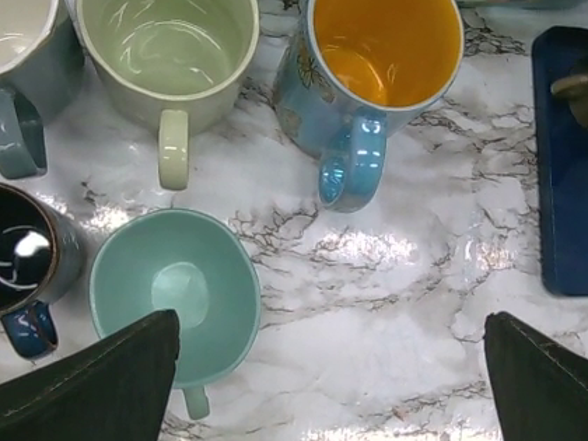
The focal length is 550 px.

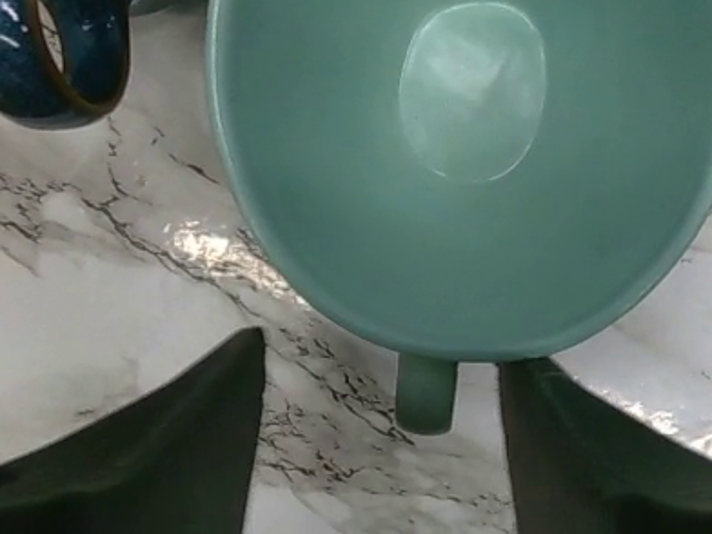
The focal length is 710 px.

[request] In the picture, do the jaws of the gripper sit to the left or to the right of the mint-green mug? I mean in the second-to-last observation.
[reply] Right.
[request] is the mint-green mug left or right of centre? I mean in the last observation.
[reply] Right.
